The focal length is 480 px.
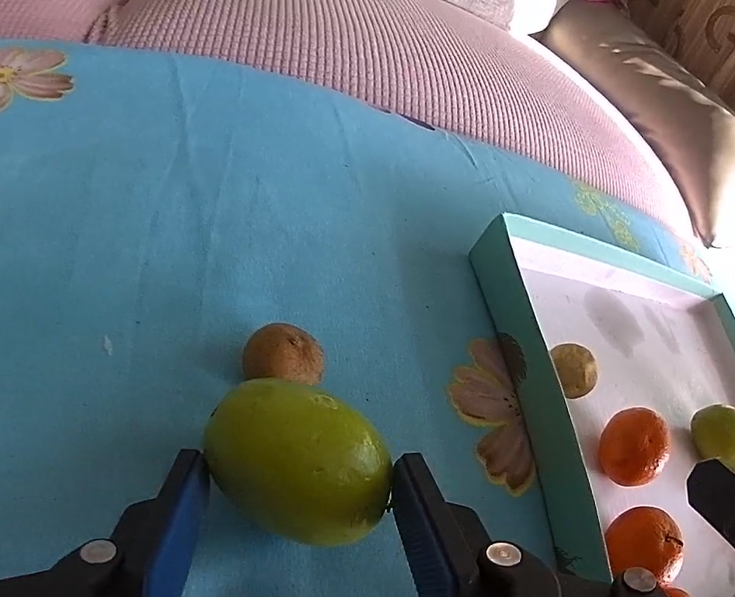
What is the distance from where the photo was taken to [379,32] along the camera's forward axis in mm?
389

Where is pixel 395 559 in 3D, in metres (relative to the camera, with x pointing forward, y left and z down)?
(0.133, -0.011, 0.080)

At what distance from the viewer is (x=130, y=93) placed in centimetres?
21.0

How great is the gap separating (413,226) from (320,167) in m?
0.06

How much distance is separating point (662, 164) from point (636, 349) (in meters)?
0.52

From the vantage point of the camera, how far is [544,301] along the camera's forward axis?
244 mm

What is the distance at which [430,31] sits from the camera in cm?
44.3

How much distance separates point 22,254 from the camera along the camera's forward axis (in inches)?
5.34

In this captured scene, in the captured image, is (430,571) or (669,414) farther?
(669,414)

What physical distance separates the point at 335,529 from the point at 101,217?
14.0cm

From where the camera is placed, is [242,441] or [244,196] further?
[244,196]

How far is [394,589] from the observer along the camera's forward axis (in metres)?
0.13

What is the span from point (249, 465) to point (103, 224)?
11.5 centimetres

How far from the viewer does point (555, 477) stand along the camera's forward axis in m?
0.17

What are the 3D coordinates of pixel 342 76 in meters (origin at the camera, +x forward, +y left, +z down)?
(0.333, 0.014, -0.168)

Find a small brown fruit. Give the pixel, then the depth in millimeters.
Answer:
(282, 351), 140 millimeters

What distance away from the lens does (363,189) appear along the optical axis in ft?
0.77

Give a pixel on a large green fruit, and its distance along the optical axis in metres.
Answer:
(299, 460), 0.099 metres
